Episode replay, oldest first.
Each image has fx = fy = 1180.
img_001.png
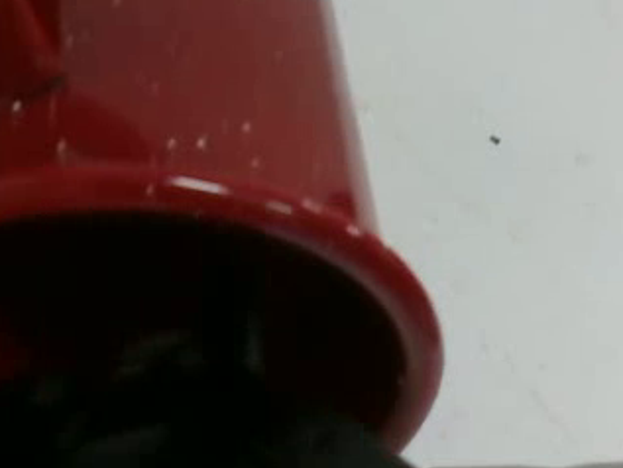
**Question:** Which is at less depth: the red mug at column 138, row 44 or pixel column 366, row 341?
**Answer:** The red mug at column 138, row 44

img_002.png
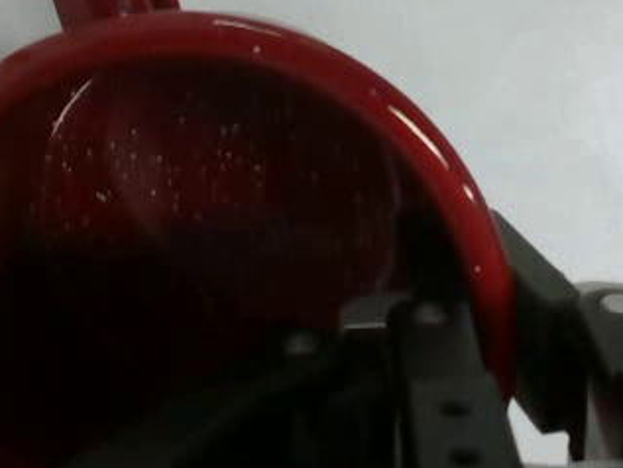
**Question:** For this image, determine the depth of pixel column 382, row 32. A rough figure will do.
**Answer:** 29 cm

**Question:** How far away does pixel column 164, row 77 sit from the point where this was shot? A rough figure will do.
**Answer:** 22 cm

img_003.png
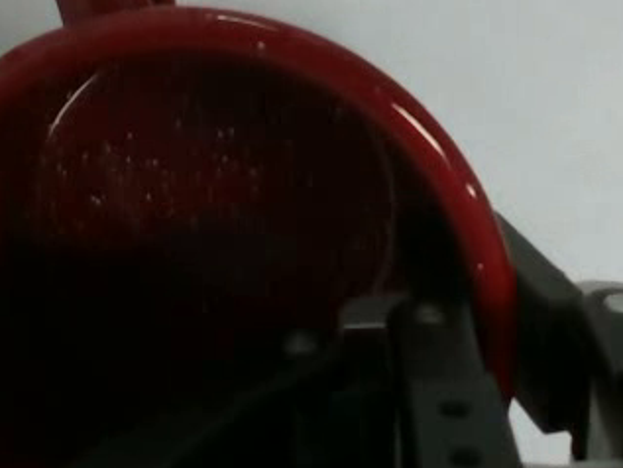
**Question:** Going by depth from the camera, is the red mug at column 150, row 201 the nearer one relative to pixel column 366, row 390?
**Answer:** No

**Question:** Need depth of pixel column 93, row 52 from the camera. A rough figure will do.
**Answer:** 16 cm

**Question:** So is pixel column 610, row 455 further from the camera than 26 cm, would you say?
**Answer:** No

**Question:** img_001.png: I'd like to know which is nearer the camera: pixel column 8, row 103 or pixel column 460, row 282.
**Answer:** Pixel column 8, row 103

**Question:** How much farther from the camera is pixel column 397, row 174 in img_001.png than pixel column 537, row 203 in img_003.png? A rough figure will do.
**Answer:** 7 cm

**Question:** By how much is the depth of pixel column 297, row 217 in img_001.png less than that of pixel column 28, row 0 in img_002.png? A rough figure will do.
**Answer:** 14 cm

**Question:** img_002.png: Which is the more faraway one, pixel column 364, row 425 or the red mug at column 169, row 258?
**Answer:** The red mug at column 169, row 258

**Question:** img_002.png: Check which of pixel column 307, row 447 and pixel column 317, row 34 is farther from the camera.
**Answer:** Pixel column 317, row 34

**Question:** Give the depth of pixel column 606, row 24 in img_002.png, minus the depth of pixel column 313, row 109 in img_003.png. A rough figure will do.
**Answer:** 7 cm

